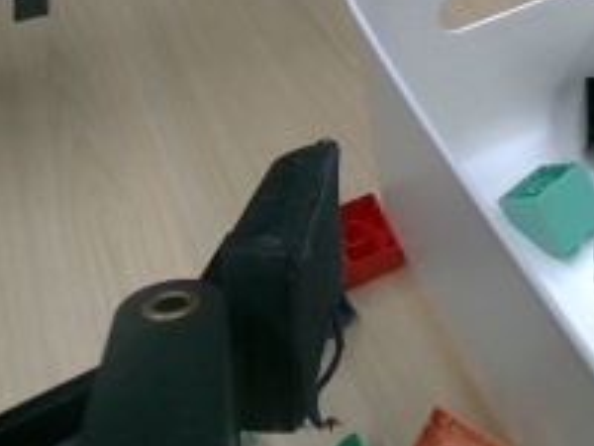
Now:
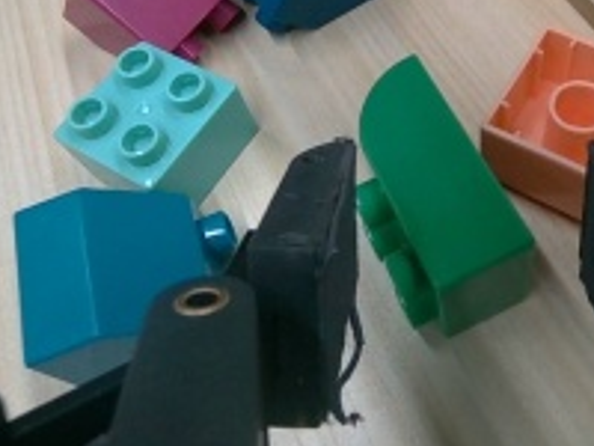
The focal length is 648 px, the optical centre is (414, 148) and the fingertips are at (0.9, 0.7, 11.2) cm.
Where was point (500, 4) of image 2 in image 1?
[417, 347]
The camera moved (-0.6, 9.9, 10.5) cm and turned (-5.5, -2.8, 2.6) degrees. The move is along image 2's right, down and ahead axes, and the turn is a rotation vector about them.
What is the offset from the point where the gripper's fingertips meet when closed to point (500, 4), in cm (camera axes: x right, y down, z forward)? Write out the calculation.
Same point in image 1: (417, 347)
Lens distortion: small
With the camera's turn undone = (417, 347) rotated by (5.5, 2.8, -2.6) degrees = (456, 280)
Shift in y = 280 - 4 = 276 px
Pixels from centre = 280 - 148 = 132 px
Depth = (focal length * move down - pixels from centre * move ahead) / shift = (648 * 9.9 - 132 * 10.5) / 276 = (6415.2 - 1386) / 276 = 5029.2 / 276 = 18.2 cm
Right of the camera = (x - centre x) * depth / focal length = (500 - 414) * 18.2 / 648 = 2.4 cm
Down from the camera = (y - centre y) * depth / focal length = (4 - 148) * 18.2 / 648 = -4.0 cm
From the fingertips = (right, down, depth) - fingertips = (2.4, -4.0, 18.2) - (0.9, 0.7, 11.2) = (1.5, -4.7, 7.0) cm
Would closing now pinch that exact spot? no
